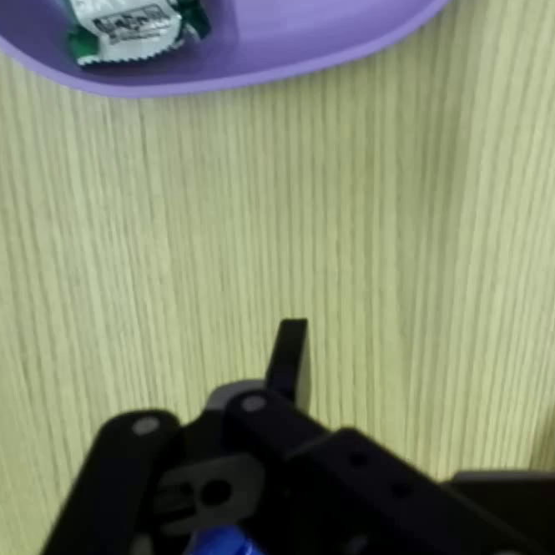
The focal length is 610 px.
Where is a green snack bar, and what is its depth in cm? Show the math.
Location: (137, 13)
Endpoints: (74, 21), (204, 9)
Size in the image = sqrt((204 - 74)^2 + (21 - 9)^2) = 131 px
Physical size ≈ 4.2 cm
Depth = focal length * physical size / size in the image = 610 * 4.2 / 131 = 19.6 cm
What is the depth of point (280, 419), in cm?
10.6
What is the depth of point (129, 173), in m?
0.242
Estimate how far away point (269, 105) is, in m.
0.233
